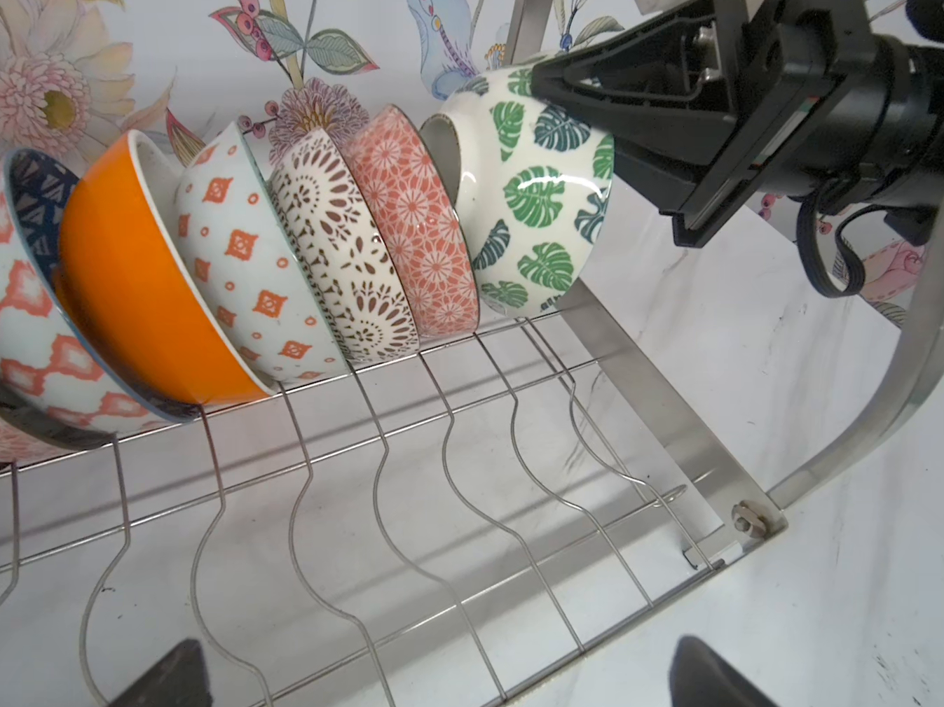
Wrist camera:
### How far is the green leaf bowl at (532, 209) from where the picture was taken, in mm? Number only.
195

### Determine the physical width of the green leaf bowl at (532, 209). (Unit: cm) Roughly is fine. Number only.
7

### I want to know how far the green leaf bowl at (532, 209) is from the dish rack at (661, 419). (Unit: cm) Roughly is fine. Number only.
12

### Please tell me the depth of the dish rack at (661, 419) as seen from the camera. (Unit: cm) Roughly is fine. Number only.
24

